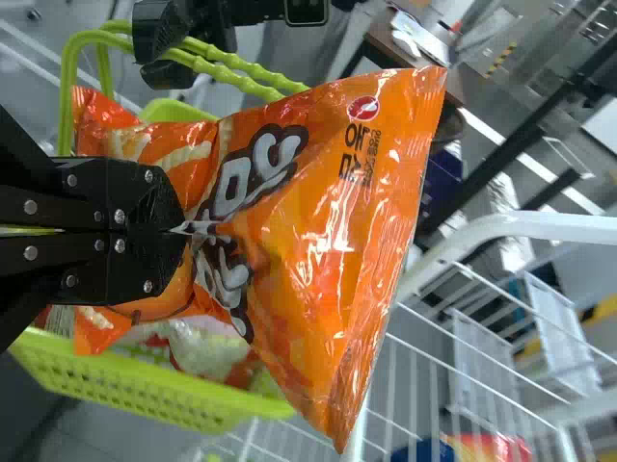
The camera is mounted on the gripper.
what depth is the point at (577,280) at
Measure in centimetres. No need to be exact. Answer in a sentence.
Relative to the camera, the point at (577,280) sits at a depth of 183 cm.

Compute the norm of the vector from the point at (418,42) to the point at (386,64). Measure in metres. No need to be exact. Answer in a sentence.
From the point at (418,42) to the point at (386,64) it is 0.23 m.

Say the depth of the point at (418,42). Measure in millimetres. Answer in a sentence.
From the lens, the point at (418,42) is about 1205 mm away.

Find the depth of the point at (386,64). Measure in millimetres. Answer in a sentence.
Seen from the camera, the point at (386,64) lies at a depth of 1066 mm.

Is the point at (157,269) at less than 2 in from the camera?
No.

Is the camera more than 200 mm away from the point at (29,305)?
No.

